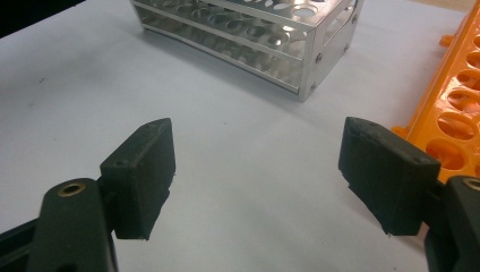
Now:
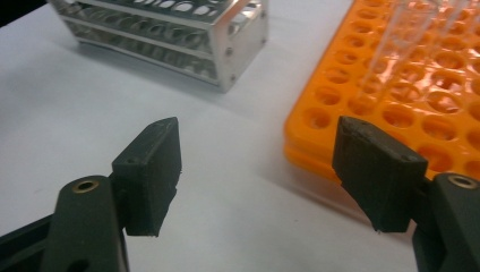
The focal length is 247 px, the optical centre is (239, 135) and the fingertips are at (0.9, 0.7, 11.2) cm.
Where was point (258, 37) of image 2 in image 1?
[343, 44]
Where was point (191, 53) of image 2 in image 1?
[275, 55]
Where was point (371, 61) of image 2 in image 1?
out of view
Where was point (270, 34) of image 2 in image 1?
[352, 41]
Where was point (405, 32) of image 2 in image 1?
out of view
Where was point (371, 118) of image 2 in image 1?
out of view
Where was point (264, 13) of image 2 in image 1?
[355, 17]
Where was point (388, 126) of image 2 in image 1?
out of view
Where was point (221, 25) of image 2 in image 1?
[320, 28]
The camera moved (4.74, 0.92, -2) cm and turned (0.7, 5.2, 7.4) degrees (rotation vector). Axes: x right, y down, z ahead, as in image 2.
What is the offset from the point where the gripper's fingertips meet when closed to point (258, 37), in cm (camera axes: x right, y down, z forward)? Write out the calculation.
Match in image 1: (343, 44)
Lens distortion: small
Without the rotation = (343, 44) rotated by (-0.7, -5.2, -7.4) degrees = (305, 39)
Parallax in x = 305 - 258 = 47 px
Pixels from centre = 305 - 239 = 66 px
Depth = (focal length × move right - pixels from centre × move ahead) / parallax = (247 × 4.74 - 66 × (-2)) / 47 = (1170.78 - (-132)) / 47 = 1302.78 / 47 = 27.7 cm
Right of the camera = (x - centre x) × depth / focal length = (258 - 239) × 27.7 / 247 = 2.1 cm
Down from the camera = (y - centre y) × depth / focal length = (37 - 135) × 27.7 / 247 = -11.0 cm
From the fingertips = (right, down, depth) - fingertips = (2.1, -11.0, 27.7) - (0.9, 0.7, 11.2) = (1.2, -11.7, 16.5) cm
Would the fingertips close on that exact spot? no
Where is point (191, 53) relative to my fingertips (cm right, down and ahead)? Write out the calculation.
Match in image 1: (275, 55)
Lens distortion: small
Without the rotation = (275, 55) rotated by (-0.7, -5.2, -7.4) degrees = (242, 56)
Parallax in x = 242 - 191 = 51 px
Pixels from centre = 242 - 239 = 3 px
Depth = (focal length × move right - pixels from centre × move ahead) / parallax = (247 × 4.74 - 3 × (-2)) / 51 = (1170.78 - (-6)) / 51 = 1176.78 / 51 = 23.1 cm
Right of the camera = (x - centre x) × depth / focal length = (191 - 239) × 23.1 / 247 = -4.5 cm
Down from the camera = (y - centre y) × depth / focal length = (53 - 135) × 23.1 / 247 = -7.7 cm
From the fingertips = (right, down, depth) - fingertips = (-4.5, -7.7, 23.1) - (0.9, 0.7, 11.2) = (-5.4, -8.4, 11.9) cm
Would the fingertips close on that exact spot? no
